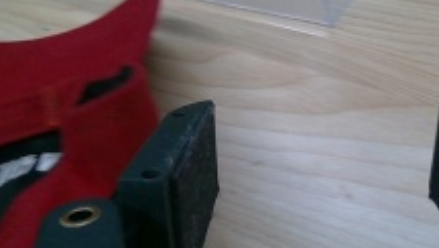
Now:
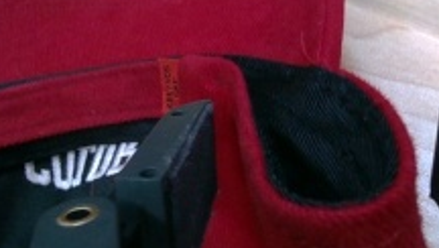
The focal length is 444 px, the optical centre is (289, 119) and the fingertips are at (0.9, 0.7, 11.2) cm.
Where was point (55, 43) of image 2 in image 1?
out of view
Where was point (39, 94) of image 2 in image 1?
out of view
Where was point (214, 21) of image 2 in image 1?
[88, 65]
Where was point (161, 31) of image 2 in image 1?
[51, 77]
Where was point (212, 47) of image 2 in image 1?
[85, 82]
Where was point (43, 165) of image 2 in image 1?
out of view
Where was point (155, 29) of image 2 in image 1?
[46, 76]
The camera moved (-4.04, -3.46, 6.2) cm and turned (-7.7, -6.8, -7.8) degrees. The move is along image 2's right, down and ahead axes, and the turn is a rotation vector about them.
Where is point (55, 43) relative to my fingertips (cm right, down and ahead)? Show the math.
Match in image 1: out of view, so can't triangulate
Depth: about 17.6 cm
Right of the camera = (x - centre x) * depth / focal length = (55 - 289) * 17.6 / 444 = -9.3 cm
Down from the camera = (y - centre y) * depth / focal length = (43 - 119) * 17.6 / 444 = -3.0 cm
From the fingertips = (right, down, depth) - fingertips = (-9.3, -3.0, 17.6) - (0.9, 0.7, 11.2) = (-10.2, -3.7, 6.4) cm
Would closing now pinch that exact spot? no
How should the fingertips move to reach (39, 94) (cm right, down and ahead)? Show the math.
Match in image 1: out of view, so can't triangulate
Depth: about 14.1 cm
Right of the camera = (x - centre x) * depth / focal length = (39 - 289) * 14.1 / 444 = -7.9 cm
Down from the camera = (y - centre y) * depth / focal length = (94 - 119) * 14.1 / 444 = -0.8 cm
From the fingertips = (right, down, depth) - fingertips = (-7.9, -0.8, 14.1) - (0.9, 0.7, 11.2) = (-8.8, -1.5, 2.9) cm
Would closing now pinch that exact spot? no
